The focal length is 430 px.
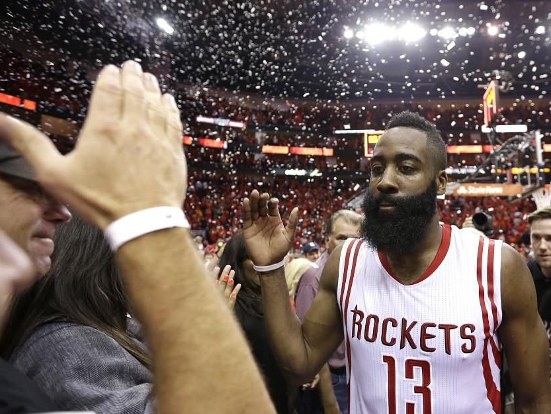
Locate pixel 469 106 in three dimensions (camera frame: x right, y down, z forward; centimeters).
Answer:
(1137, -588, 2542)

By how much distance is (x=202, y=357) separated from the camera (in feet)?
1.91

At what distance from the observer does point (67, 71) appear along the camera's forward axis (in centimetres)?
1792

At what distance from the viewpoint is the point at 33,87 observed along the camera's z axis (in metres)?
17.2

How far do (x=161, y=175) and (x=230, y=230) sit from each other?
20022 millimetres

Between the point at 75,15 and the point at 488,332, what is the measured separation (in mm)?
17866

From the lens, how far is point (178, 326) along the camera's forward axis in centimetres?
58

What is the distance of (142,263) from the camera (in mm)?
593

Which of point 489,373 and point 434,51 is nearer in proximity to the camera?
point 489,373

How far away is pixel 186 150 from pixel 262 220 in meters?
23.3

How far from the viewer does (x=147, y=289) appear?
1.93 feet

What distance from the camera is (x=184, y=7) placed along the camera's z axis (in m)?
17.3

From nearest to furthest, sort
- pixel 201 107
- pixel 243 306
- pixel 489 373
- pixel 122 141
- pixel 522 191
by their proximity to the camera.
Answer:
pixel 122 141
pixel 489 373
pixel 243 306
pixel 522 191
pixel 201 107

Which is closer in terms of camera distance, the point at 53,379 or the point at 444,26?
the point at 53,379

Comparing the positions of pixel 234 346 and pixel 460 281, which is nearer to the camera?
pixel 234 346

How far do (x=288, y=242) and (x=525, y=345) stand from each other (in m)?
1.04

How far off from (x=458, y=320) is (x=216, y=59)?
21642mm

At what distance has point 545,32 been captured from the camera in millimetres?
19609

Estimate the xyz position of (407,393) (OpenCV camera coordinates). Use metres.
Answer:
(0.53, 0.75, 1.75)

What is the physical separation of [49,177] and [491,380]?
5.98ft

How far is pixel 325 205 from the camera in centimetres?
2451

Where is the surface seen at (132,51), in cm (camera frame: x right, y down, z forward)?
(-625, -680, 1894)

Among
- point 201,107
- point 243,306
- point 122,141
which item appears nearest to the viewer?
point 122,141
